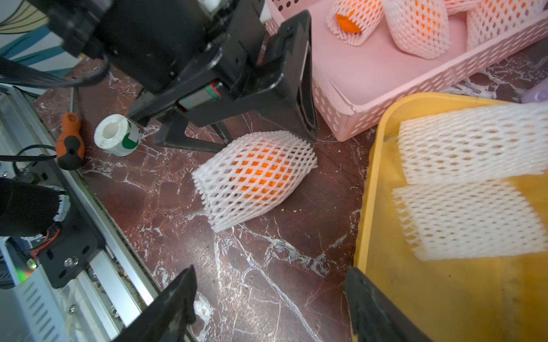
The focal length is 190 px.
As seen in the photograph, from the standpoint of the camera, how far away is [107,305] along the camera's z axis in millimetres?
232

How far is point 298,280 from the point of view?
0.213 metres

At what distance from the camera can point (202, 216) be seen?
0.825ft

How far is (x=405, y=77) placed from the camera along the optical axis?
0.881 ft

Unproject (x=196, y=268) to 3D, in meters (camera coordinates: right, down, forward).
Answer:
(-0.088, 0.113, 0.232)

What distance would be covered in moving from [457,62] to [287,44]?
0.603ft

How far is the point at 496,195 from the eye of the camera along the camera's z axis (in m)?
0.179

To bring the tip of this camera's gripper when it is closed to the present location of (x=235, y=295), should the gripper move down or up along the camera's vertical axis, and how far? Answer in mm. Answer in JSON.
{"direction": "down", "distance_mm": 83}

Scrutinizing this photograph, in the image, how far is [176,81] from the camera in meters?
0.099

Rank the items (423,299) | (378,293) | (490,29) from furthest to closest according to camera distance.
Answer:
(490,29), (423,299), (378,293)

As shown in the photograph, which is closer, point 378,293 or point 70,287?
point 378,293

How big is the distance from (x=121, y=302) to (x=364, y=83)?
412mm

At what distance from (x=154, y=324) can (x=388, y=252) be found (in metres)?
0.222

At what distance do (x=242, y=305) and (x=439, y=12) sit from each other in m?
0.389

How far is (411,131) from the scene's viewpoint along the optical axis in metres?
0.196

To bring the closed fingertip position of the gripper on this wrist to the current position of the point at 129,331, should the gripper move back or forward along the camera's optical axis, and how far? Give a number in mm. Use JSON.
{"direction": "back", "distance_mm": 35}

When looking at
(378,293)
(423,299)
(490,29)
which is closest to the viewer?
(378,293)

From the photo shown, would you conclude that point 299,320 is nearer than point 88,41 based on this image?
No

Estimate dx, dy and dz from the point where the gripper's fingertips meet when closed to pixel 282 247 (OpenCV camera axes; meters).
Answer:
(0.016, 0.036, 0.131)

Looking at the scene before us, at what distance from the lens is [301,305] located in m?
0.205

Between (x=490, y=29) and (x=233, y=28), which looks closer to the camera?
(x=233, y=28)

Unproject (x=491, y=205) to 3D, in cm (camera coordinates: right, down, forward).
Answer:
(20.2, 3.1, 17.5)

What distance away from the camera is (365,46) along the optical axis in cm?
29.3

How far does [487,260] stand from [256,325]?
243mm

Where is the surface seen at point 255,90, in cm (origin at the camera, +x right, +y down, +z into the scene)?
(-0.6, -3.5, 9.1)

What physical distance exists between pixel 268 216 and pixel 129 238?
0.189 meters

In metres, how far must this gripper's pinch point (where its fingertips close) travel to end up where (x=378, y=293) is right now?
0.047
